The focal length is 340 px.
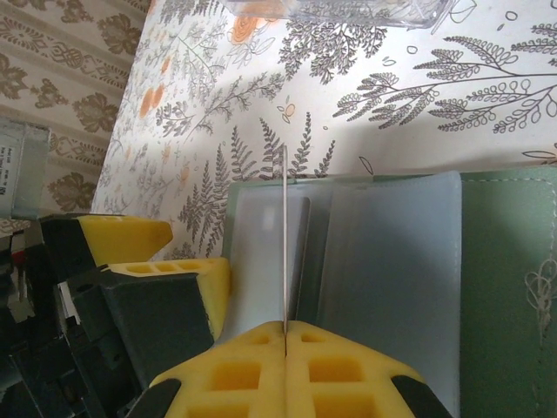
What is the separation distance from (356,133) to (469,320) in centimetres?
8.6

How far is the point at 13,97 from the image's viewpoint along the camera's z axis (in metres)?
0.51

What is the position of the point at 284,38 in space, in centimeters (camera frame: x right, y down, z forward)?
(0.2, -10.6, 21.0)

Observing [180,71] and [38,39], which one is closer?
[180,71]

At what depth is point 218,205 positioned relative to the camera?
0.23m

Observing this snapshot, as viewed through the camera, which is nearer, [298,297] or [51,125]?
[298,297]

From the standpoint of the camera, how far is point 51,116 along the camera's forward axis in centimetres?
54.2

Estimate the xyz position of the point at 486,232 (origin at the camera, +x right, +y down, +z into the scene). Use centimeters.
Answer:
(6.1, 0.7, 10.0)

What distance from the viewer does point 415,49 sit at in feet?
0.44

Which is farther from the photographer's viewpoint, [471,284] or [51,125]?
[51,125]

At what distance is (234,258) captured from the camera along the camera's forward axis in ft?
0.59

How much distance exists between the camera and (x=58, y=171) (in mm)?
560

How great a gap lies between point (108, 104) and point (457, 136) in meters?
0.61

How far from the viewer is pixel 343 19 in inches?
6.77

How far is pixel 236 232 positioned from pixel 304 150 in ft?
0.18

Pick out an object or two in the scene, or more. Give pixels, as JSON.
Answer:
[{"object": "edge-on credit card", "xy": [285, 235]}]

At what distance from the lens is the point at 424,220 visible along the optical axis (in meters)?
0.11

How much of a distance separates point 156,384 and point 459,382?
0.272 feet
